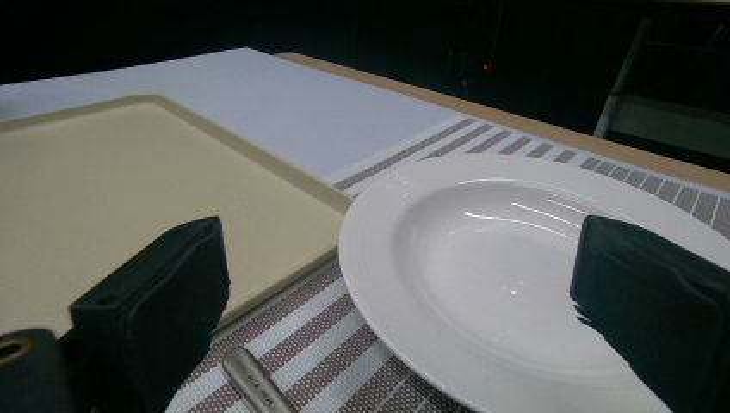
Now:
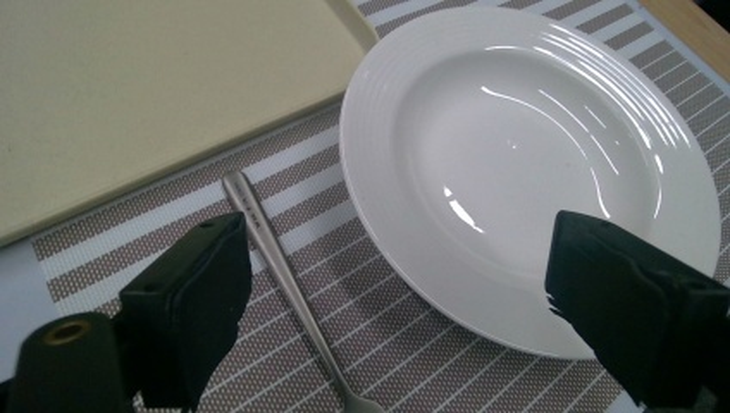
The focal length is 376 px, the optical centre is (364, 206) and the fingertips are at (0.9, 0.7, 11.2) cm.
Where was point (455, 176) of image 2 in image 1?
[469, 293]
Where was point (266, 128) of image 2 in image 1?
[262, 297]
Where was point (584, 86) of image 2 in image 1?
[557, 194]
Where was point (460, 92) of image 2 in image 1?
[447, 222]
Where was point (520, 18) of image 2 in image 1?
[483, 157]
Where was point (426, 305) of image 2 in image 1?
out of view
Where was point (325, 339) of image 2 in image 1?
out of view
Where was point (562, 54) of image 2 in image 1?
[525, 174]
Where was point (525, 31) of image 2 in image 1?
[491, 165]
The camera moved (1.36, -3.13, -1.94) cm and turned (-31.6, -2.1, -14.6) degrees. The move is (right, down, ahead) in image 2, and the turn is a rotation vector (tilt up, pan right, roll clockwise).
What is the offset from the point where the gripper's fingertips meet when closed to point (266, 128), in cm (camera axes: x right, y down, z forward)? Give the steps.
Match in image 1: (262, 297)
Lens distortion: small
With the camera's turn undone = (262, 297) rotated by (31.6, 2.1, 14.6) degrees = (280, 58)
Shift in y = 58 - 128 = -70 px
Pixels from centre = 58 - 206 = -148 px
Depth = (focal length * move down - pixels from centre * move ahead) / shift = (376 * (-3.13) - (-148) * (-1.94)) / (-70) = (-1176.88 - 287.12) / (-70) = -1464 / (-70) = 20.9 cm
Right of the camera = (x - centre x) * depth / focal length = (266 - 364) * 20.9 / 376 = -5.4 cm
Down from the camera = (y - centre y) * depth / focal length = (128 - 206) * 20.9 / 376 = -4.3 cm
From the fingertips = (right, down, depth) - fingertips = (-5.4, -4.3, 20.9) - (0.9, 0.7, 11.2) = (-6.3, -5.0, 9.7) cm
Would closing now pinch that exact spot? no
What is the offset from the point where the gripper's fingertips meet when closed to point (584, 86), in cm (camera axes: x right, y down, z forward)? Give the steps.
Match in image 1: (557, 194)
Lens distortion: small
With the camera's turn undone = (557, 194) rotated by (31.6, 2.1, 14.6) degrees = (632, 24)
Shift in y = 24 - 86 = -62 px
Pixels from centre = 24 - 206 = -182 px
Depth = (focal length * move down - pixels from centre * move ahead) / shift = (376 * (-3.13) - (-182) * (-1.94)) / (-62) = (-1176.88 - 353.08) / (-62) = -1529.96 / (-62) = 24.7 cm
Right of the camera = (x - centre x) * depth / focal length = (584 - 364) * 24.7 / 376 = 14.5 cm
Down from the camera = (y - centre y) * depth / focal length = (86 - 206) * 24.7 / 376 = -7.9 cm
From the fingertips = (right, down, depth) - fingertips = (14.5, -7.9, 24.7) - (0.9, 0.7, 11.2) = (13.6, -8.6, 13.5) cm
Would closing now pinch that exact spot? no
